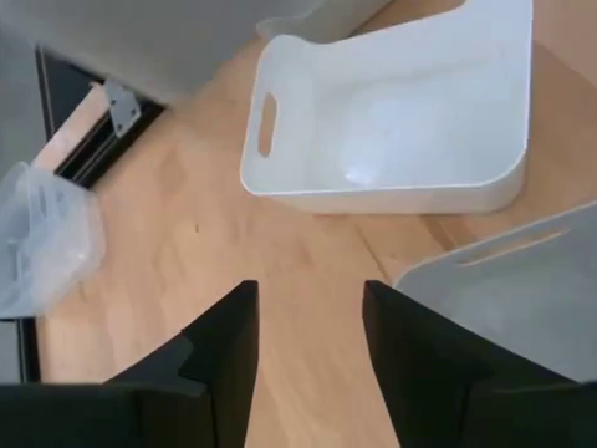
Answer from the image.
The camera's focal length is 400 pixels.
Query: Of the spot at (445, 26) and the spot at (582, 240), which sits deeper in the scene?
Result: Looks like the spot at (445, 26).
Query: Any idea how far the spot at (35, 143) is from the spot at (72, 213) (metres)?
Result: 2.717 meters or so.
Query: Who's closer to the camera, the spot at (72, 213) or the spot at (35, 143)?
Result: Looks like the spot at (72, 213).
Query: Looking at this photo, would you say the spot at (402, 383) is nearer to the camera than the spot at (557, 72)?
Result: Yes
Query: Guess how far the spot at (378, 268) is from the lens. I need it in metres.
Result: It's 0.319 meters away.
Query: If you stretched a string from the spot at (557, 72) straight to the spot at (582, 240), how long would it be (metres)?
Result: Around 0.129 meters.
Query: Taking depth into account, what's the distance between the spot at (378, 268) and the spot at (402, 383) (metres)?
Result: That's roughly 0.242 meters.
